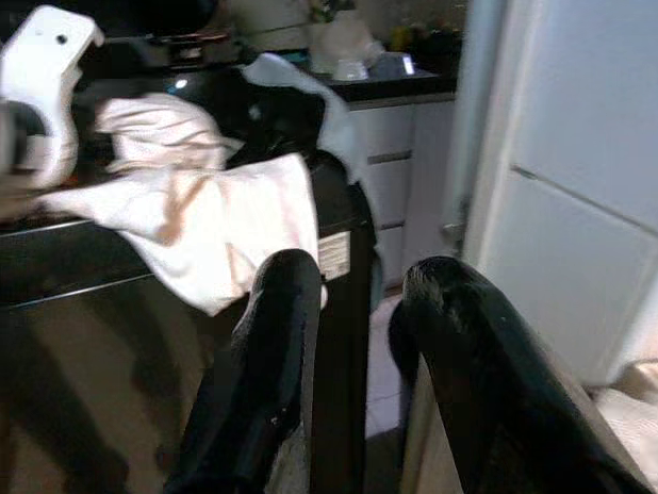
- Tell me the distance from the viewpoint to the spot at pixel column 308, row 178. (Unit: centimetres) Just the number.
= 36.5
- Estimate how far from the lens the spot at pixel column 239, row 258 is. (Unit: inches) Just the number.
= 13.2
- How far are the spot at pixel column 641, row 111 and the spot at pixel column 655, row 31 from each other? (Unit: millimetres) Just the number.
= 38
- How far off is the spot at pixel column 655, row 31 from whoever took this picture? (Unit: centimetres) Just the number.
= 21.5
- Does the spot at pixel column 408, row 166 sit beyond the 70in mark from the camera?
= Nope.
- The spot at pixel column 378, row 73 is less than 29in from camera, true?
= Nope.
